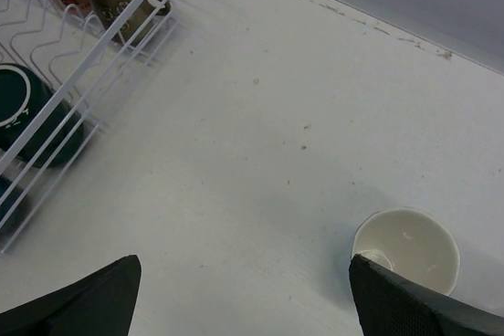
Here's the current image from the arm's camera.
What lateral correction lines the TCP up with the dark green mug @ [5, 96]? Answer in a sentence.
The left-right offset of the dark green mug @ [5, 96] with respect to the end effector is 9.2 inches to the left.

how far till the fingertips are even with the dark green mug @ [5, 96]
Answer in a sentence.
The approach-axis offset between the TCP and the dark green mug @ [5, 96] is 8.9 inches.

